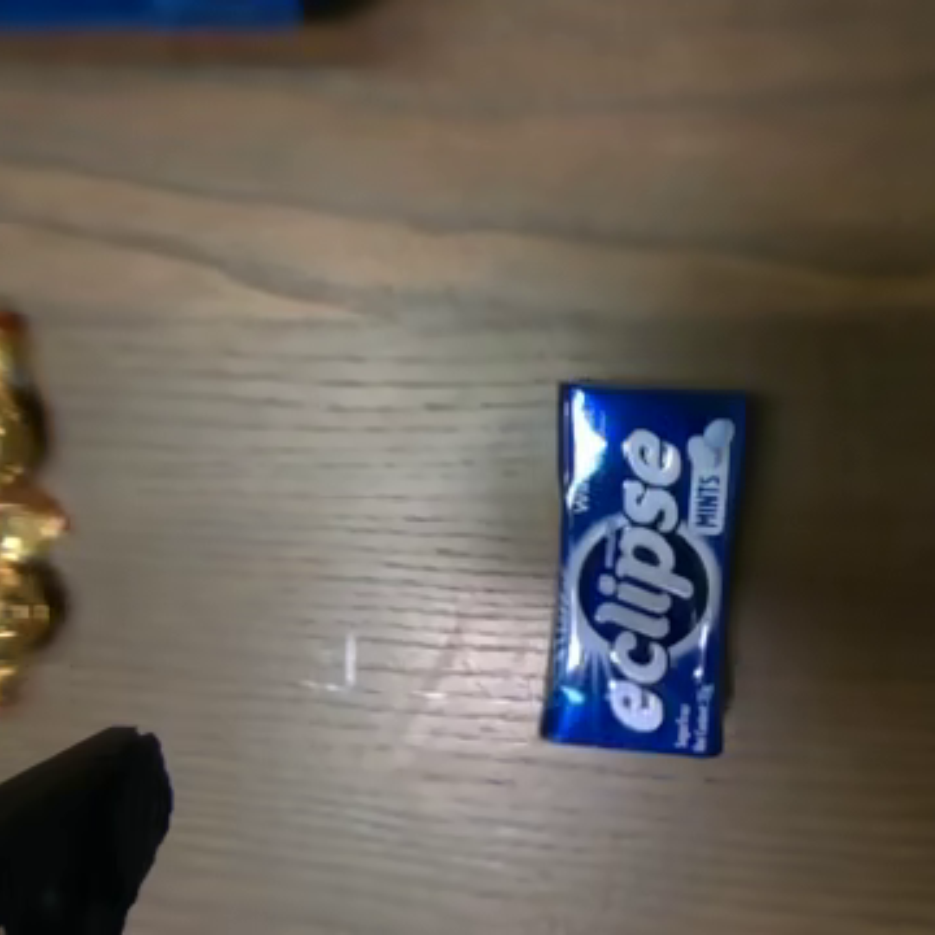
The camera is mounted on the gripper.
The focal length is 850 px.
How much reach is still needed along the approach axis to get level with the blue mint pack located at (x=653, y=442)? Roughly is fine. Reply in plain English. Answer: The blue mint pack located at (x=653, y=442): 8 cm.
Do I correct left or right to get aligned with the blue mint pack located at (x=653, y=442)? Reply in plain English. Answer: From what I can see, right.
